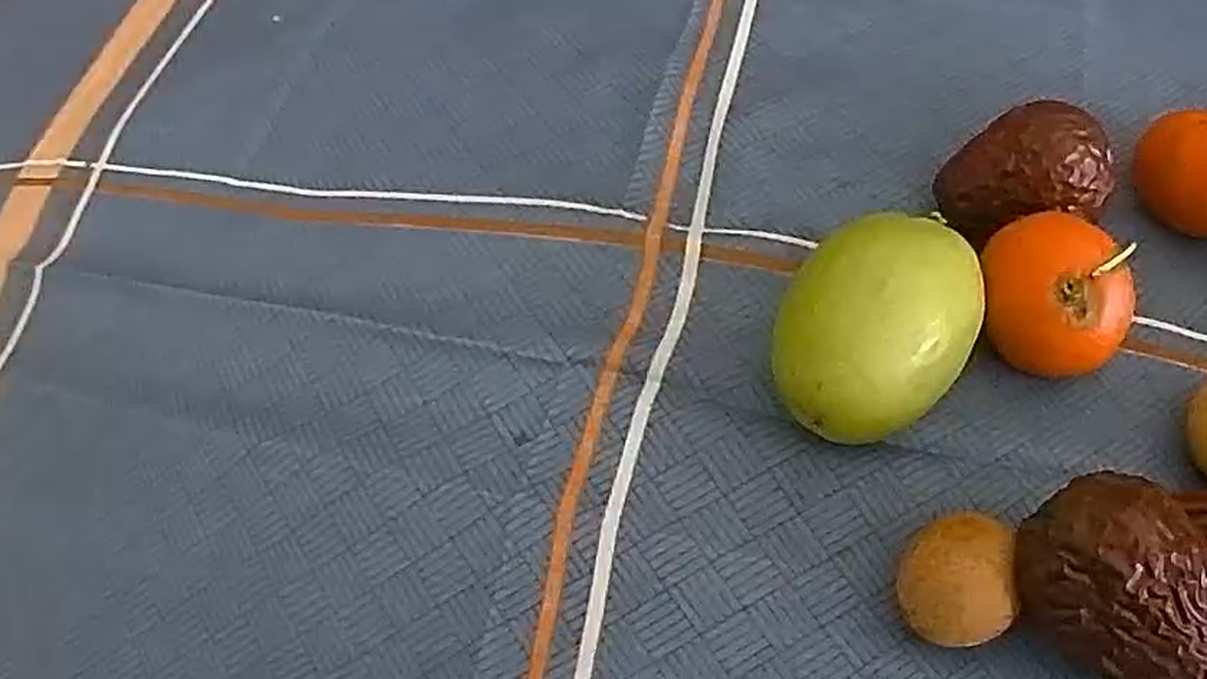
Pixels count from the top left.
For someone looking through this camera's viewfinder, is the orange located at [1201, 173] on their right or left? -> right
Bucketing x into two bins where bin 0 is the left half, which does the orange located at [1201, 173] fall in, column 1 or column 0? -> column 1
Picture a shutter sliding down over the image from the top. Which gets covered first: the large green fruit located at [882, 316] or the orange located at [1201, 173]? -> the orange
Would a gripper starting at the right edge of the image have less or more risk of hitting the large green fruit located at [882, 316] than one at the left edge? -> more
